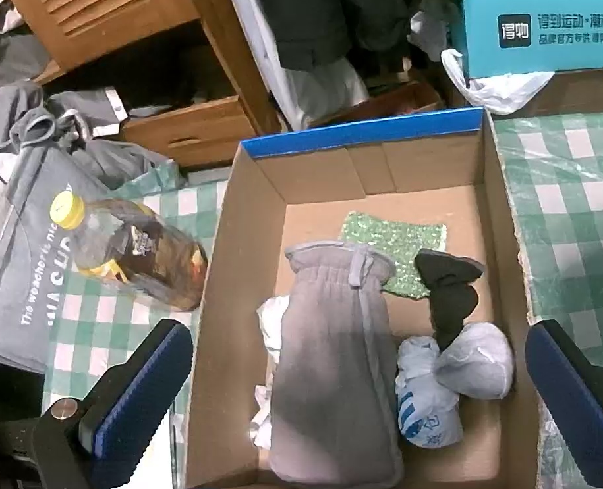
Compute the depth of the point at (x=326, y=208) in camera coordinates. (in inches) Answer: about 16.9 inches
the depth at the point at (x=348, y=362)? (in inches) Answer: about 11.7 inches
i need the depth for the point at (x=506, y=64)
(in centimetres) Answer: about 48.4 centimetres
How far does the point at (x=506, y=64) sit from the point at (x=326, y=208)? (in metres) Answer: about 0.348 metres
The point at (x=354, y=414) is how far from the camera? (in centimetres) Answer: about 28.7 centimetres
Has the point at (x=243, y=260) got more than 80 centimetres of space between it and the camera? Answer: no
